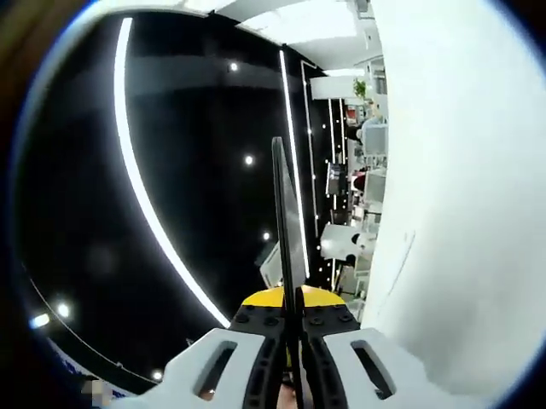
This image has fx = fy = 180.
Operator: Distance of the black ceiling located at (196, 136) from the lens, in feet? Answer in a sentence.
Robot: The distance between the lens and the black ceiling located at (196, 136) is 6.8 feet.
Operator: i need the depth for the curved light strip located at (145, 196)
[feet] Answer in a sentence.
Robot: Along the camera's viewing axis, the curved light strip located at (145, 196) is 4.0 feet out.
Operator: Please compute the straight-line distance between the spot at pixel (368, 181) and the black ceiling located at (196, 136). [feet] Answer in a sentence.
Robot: The straight-line distance between the spot at pixel (368, 181) and the black ceiling located at (196, 136) is 7.9 feet.
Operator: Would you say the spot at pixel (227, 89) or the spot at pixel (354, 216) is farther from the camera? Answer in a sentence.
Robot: Depth comparison of the spot at pixel (227, 89) and the spot at pixel (354, 216): the farther is the spot at pixel (354, 216).
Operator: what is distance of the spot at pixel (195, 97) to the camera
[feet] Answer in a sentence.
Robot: The distance from the camera to the spot at pixel (195, 97) is 6.3 feet.
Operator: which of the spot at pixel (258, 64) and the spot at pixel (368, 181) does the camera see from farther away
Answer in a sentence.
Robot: Between the spot at pixel (258, 64) and the spot at pixel (368, 181), the object deeper in the scene is the spot at pixel (258, 64).
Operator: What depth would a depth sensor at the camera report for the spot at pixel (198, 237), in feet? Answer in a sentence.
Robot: Along the camera's viewing axis, the spot at pixel (198, 237) is 7.6 feet out.
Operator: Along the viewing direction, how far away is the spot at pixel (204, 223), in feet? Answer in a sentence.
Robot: From the look of it, the spot at pixel (204, 223) is 7.8 feet from the camera.
